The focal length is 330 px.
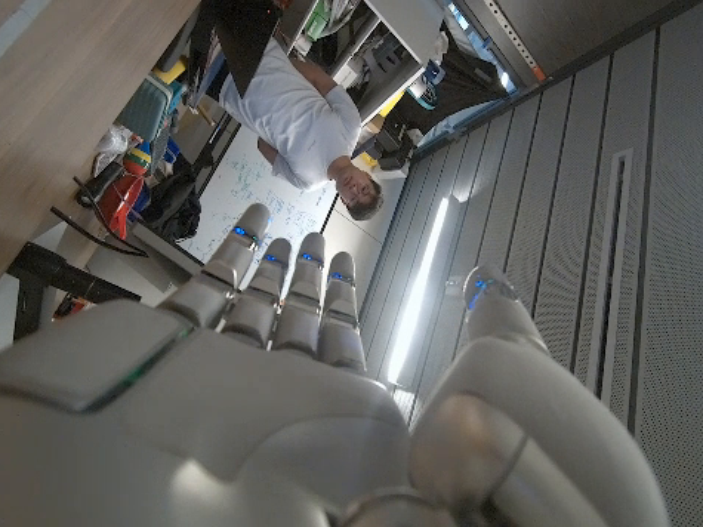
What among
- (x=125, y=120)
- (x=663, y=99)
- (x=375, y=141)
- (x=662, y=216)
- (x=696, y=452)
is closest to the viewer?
(x=125, y=120)

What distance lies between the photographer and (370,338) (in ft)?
7.660

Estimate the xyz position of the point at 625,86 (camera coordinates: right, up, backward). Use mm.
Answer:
(1351, 805, -1607)

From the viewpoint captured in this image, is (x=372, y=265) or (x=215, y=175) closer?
(x=215, y=175)

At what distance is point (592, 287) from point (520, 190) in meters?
0.704

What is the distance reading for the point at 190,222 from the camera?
1.554 metres

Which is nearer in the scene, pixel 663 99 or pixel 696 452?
pixel 696 452

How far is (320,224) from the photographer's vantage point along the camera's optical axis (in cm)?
219.5

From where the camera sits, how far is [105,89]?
40.5 centimetres

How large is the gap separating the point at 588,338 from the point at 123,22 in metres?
1.550

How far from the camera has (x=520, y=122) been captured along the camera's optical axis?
2075 mm

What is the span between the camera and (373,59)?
1.990 meters

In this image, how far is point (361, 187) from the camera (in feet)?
4.538

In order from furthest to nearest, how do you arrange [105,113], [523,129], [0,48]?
[523,129] → [105,113] → [0,48]

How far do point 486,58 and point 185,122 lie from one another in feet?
5.850

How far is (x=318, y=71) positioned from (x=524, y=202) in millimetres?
1225

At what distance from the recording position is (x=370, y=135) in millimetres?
2309

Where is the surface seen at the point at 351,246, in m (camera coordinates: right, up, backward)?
(0.002, 0.119, -2.529)

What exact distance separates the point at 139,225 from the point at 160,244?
1.55 inches

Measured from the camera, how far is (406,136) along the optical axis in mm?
2446

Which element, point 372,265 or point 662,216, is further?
point 372,265

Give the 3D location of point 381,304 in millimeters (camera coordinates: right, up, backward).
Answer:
(221, -280, -2415)

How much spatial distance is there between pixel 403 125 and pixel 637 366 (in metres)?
1.880
